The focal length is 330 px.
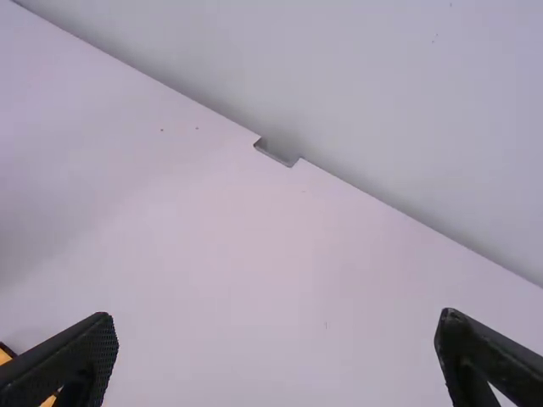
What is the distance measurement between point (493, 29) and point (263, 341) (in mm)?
355

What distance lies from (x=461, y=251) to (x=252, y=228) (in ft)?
0.900

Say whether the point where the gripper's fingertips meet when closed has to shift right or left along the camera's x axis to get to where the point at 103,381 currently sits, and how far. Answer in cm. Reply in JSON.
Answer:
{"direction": "left", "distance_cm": 4.6}

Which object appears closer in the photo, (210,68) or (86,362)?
(86,362)

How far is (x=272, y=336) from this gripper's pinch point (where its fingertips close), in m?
0.223

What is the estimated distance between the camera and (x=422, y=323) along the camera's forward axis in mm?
346

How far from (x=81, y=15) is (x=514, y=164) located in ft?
2.223

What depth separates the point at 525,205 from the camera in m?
0.386

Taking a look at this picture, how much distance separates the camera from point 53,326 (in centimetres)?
26.8

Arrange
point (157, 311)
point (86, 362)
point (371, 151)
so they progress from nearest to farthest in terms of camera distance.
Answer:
point (86, 362)
point (157, 311)
point (371, 151)

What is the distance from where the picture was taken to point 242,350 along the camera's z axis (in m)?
0.288

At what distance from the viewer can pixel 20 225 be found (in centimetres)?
31.8

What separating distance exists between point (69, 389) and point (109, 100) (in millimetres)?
470

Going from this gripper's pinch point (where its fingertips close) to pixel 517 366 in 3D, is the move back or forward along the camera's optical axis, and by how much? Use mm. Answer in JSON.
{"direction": "back", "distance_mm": 31}

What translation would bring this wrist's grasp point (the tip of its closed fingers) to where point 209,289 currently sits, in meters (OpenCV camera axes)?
(-0.061, 0.044, 0.223)

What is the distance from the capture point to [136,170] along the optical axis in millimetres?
394

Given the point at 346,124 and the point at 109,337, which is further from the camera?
the point at 346,124

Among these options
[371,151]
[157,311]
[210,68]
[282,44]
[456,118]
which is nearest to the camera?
[157,311]

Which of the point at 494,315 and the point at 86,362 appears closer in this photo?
the point at 86,362

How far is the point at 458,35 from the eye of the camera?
32.0cm

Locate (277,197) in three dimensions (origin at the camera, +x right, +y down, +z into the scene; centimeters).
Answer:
(0.7, -1.2, 41.7)

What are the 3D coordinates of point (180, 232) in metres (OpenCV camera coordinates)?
(-0.098, 0.027, 0.352)

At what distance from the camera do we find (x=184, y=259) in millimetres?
333

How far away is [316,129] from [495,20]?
0.226 meters

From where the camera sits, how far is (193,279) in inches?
12.64

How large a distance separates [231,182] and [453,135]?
0.267m

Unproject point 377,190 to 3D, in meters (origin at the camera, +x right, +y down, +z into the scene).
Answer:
(0.149, -0.024, 0.475)
